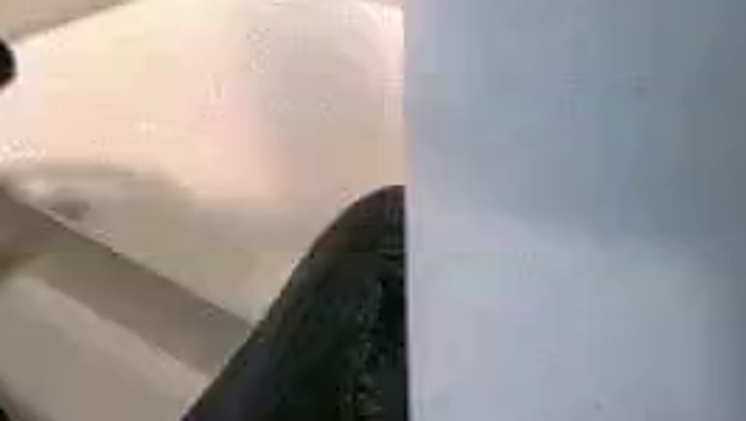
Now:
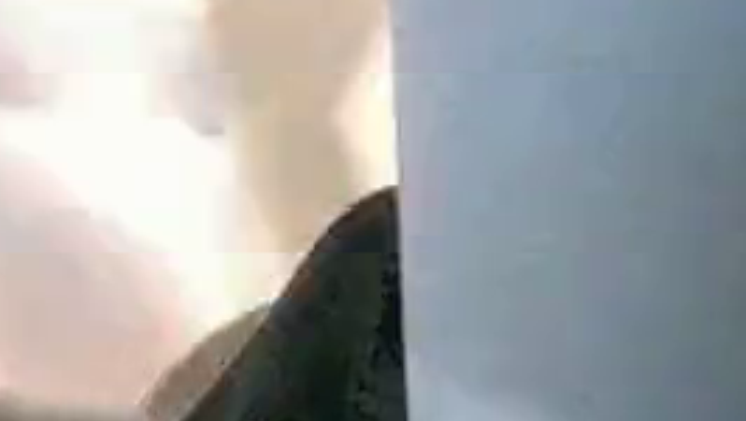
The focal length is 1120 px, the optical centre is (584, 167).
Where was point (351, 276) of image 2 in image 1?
on the gripper
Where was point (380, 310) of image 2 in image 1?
on the gripper
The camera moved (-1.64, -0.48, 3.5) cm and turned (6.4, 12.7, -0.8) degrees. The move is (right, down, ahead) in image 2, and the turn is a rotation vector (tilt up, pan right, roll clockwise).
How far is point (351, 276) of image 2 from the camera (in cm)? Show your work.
Match in image 1: it moves with the camera, so can't triangulate
Depth ≈ 8.3 cm
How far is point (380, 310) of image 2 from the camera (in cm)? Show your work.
Match in image 1: it moves with the camera, so can't triangulate
Depth ≈ 8.0 cm
